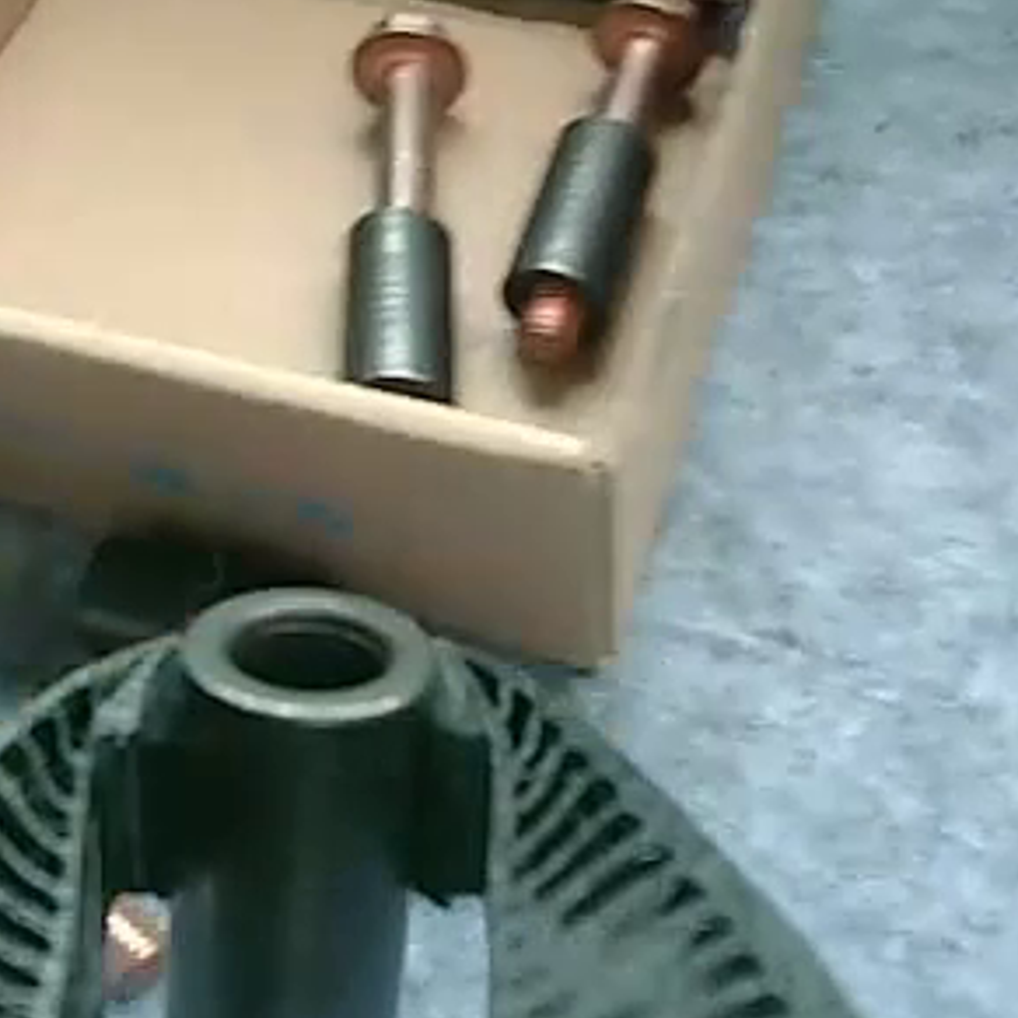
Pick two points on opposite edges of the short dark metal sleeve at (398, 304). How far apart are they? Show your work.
Physical size ≈ 1.5 cm
Endpoints: (348, 304), (449, 304)
Apparent size = 449 − 348 = 101 px
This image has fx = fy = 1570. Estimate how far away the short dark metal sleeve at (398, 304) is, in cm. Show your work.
Distance from the camera = focal length × physical size ÷ apparent size = 1570 × 1.5 ÷ 101 = 23.3 cm
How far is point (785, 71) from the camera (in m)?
0.252
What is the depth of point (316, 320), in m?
0.259
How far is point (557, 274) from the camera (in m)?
0.237
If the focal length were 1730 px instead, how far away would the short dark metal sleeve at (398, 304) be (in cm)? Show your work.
Distance from the camera = focal length × physical size ÷ apparent size = 1730 × 1.5 ÷ 101 = 25.7 cm
